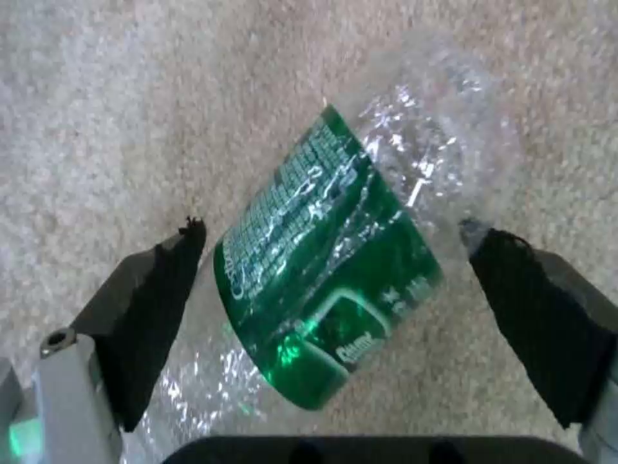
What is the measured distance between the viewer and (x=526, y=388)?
138 millimetres

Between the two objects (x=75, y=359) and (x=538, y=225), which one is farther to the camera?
(x=538, y=225)

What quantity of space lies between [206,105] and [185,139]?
0.051ft

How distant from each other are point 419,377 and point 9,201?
0.681ft

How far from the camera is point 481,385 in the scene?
140 mm

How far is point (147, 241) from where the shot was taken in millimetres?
150

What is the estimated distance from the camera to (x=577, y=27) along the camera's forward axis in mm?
126

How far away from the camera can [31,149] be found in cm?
15.1

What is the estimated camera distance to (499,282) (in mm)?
103

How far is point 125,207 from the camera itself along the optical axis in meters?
0.15

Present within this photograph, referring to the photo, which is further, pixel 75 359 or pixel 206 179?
pixel 206 179

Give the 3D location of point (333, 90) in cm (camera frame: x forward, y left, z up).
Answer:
(13.6, -1.0, 4.6)

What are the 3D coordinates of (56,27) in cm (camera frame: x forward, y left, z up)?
(14.5, 11.7, 7.1)

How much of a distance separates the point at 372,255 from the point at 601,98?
11.5cm

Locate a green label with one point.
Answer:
(322, 270)

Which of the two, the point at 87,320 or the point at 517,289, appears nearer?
the point at 87,320

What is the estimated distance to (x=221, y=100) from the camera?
140mm
